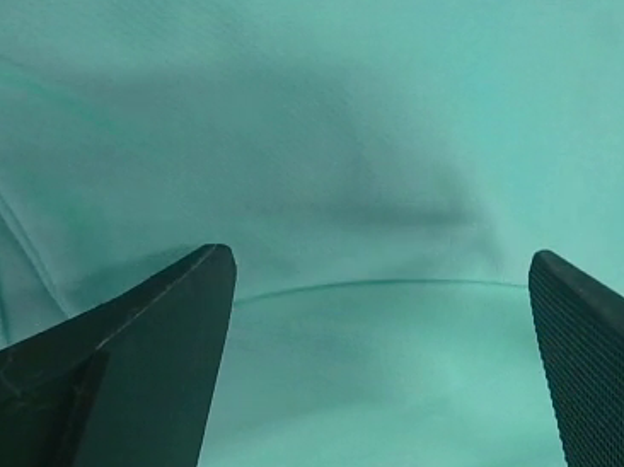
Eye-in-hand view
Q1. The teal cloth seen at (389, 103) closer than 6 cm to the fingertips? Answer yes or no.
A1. yes

